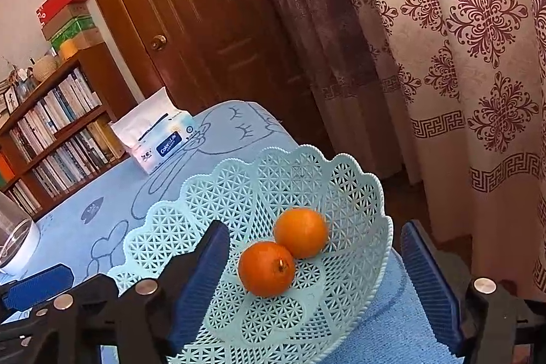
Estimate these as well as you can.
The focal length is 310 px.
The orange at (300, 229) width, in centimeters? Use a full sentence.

Measured across, the orange at (300, 229) comes to 3.8cm.

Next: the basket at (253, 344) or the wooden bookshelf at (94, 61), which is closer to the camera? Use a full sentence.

Comparing the basket at (253, 344) with the wooden bookshelf at (94, 61), the nearer to the camera is the basket.

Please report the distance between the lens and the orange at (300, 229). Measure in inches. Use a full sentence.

The range from the camera to the orange at (300, 229) is 8.2in.

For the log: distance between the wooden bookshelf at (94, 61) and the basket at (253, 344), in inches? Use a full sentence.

In the real scene, the wooden bookshelf at (94, 61) and the basket at (253, 344) are separated by 54.3in, point to point.

